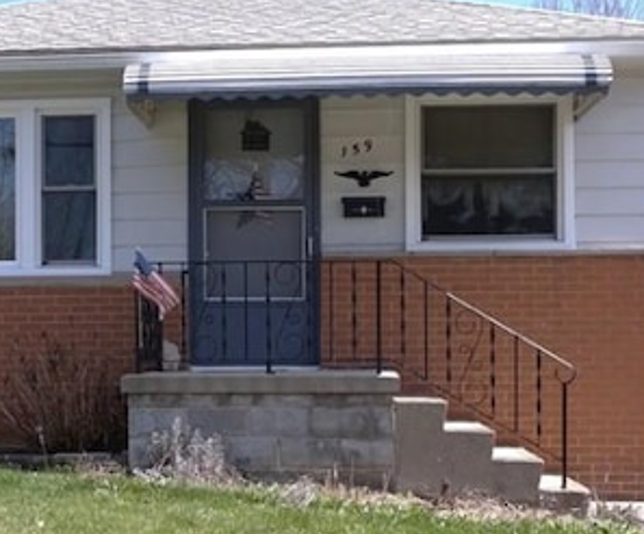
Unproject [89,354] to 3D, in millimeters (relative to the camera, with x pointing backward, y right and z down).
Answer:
(-9635, -1845, 698)

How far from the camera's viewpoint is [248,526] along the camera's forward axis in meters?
6.76

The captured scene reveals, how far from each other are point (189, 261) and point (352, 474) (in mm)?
2219

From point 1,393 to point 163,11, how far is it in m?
3.81

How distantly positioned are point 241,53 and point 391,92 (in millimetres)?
1411

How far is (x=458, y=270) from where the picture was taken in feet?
31.5

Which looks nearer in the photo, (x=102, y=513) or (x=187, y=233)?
(x=102, y=513)

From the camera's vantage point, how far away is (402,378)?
9538 mm

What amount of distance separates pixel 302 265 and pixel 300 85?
155cm

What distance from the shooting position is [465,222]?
9.77 meters

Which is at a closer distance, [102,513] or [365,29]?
[102,513]

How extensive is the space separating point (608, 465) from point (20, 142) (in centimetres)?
524

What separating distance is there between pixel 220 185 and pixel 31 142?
1.58 metres

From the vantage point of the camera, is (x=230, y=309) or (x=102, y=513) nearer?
(x=102, y=513)

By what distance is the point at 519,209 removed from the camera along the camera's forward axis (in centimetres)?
977

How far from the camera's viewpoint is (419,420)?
8.41 meters

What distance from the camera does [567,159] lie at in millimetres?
9591

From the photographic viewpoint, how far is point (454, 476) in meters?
8.30

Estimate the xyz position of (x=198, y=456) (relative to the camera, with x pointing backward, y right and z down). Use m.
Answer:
(-8.30, -0.84, 1.29)

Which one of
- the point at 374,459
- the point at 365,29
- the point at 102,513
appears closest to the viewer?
the point at 102,513

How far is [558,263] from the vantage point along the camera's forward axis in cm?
957

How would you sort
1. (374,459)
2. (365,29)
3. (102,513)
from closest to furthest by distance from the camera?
1. (102,513)
2. (374,459)
3. (365,29)

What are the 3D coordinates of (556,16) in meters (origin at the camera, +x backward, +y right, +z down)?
(-10.46, 1.94, -2.08)
